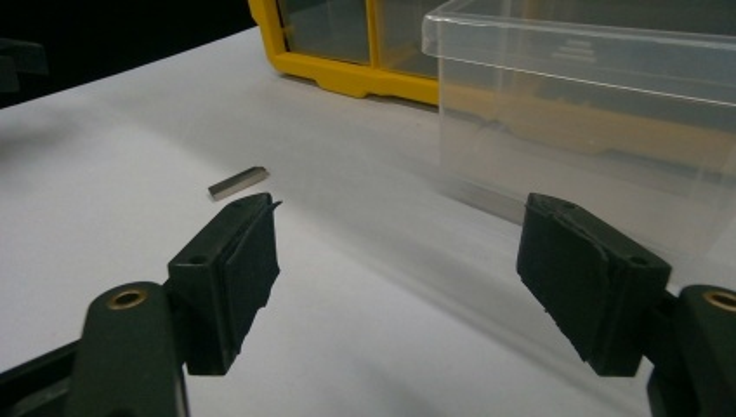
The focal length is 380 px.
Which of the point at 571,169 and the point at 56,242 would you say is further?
the point at 56,242

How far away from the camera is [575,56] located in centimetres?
11.8

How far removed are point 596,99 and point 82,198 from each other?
0.977 feet

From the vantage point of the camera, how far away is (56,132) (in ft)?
1.108

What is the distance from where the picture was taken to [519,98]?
149 millimetres

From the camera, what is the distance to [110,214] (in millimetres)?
234

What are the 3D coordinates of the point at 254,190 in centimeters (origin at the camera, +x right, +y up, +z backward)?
(-7.2, 1.1, -24.1)

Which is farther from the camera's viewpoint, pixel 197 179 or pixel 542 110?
pixel 197 179

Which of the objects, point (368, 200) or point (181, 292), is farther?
point (368, 200)

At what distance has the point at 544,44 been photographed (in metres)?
0.123

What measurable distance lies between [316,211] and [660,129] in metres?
0.160

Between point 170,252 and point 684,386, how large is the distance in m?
0.212

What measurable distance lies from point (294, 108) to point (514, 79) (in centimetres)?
22.8

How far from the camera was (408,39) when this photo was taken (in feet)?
0.947

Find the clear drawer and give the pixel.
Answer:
(599, 96)

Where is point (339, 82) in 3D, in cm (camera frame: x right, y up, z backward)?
(-2.5, 11.4, -34.1)

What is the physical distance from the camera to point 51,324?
0.171m

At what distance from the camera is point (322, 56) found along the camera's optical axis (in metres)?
0.357
